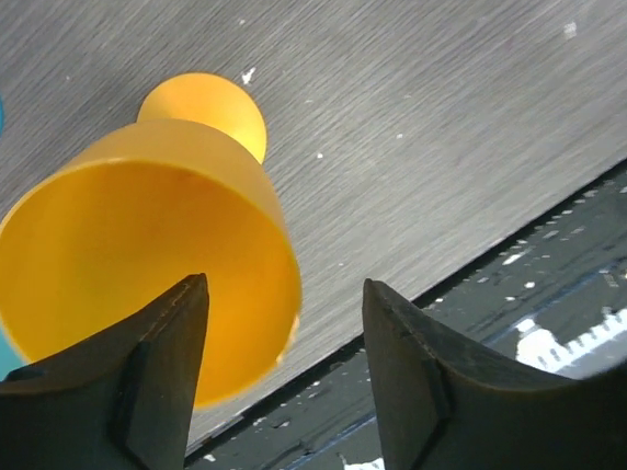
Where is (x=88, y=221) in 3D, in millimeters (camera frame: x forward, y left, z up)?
(156, 76, 4)

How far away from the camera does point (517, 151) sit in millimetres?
301

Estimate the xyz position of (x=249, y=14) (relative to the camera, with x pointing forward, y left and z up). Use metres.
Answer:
(0.246, 0.034, 0.116)

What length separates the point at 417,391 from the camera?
87 mm

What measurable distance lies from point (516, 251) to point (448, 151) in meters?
0.094

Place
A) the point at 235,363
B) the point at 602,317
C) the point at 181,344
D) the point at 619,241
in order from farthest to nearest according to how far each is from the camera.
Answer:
the point at 602,317
the point at 619,241
the point at 235,363
the point at 181,344

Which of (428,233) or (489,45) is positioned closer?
(489,45)

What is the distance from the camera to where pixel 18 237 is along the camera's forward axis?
0.120 metres

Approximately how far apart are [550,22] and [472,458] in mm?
277

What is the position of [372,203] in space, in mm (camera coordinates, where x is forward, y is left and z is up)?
(304, -37, 20)

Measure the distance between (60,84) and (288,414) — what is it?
0.284 m

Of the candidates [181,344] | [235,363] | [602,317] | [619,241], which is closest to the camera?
[181,344]

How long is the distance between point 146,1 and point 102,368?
221 mm

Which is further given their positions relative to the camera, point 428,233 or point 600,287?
point 600,287

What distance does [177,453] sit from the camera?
111mm

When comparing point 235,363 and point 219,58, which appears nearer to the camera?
point 235,363

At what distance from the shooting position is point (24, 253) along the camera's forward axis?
0.126 meters

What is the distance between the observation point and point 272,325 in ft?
0.486

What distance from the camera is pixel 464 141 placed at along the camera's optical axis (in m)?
0.294

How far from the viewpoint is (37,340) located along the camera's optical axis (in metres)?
0.133

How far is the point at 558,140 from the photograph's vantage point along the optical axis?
0.989ft

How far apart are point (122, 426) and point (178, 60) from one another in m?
0.220

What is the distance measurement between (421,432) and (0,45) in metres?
0.272
